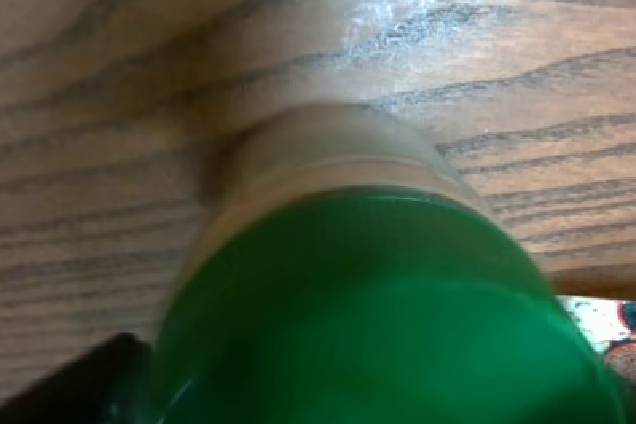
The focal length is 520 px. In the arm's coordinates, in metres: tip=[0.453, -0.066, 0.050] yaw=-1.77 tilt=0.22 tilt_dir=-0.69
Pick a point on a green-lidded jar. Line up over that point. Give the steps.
Green-lidded jar: at (370, 341)
Spot straight below the gripper: (322, 249)
Error right in the image ≈ 0.000 m
Error up in the image ≈ 0.025 m (measured parallel to the ground, though from here the point appears below the landing spot)
Image right, in the arm's axes = (cos(yaw), sin(yaw)) = (cos(-1.77), sin(-1.77)) = (-0.198, -0.980)
Image up, in the arm's axes = (-sin(yaw), cos(yaw)) = (0.980, -0.198)
Move = error right × image right + error up × image up = 0.000 × (-0.198, -0.980) + 0.025 × (0.980, -0.198) = (0.025, -0.005) m
Goal = tip + move = (0.453, -0.066) + (0.025, -0.005) = (0.478, -0.071) m
Length of the move = √(0.025² + (-0.005)²) = 0.025 m
Lined up to begin with (within 0.02 m)? 0.025 ≥ 0.02, so no
